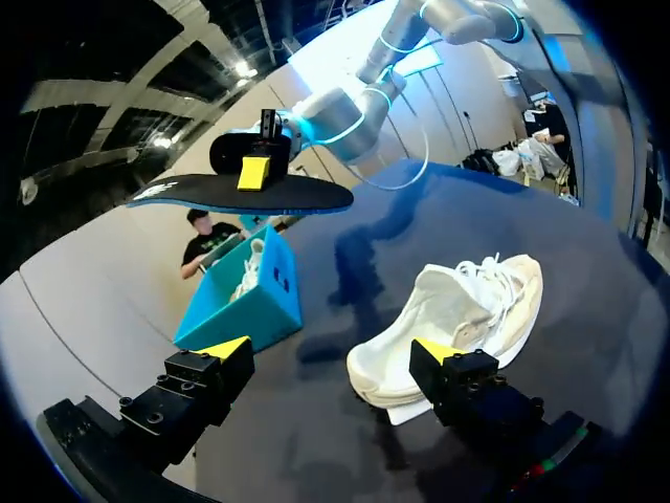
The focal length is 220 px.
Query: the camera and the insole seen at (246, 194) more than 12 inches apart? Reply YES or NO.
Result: NO
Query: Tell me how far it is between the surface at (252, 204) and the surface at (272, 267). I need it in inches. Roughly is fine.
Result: 14 inches
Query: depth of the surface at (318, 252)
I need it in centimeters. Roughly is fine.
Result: 68 centimeters
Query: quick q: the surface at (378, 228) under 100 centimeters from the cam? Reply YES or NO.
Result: YES
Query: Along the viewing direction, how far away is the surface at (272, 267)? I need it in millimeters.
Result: 494 millimeters
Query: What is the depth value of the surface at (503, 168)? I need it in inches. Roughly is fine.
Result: 63 inches
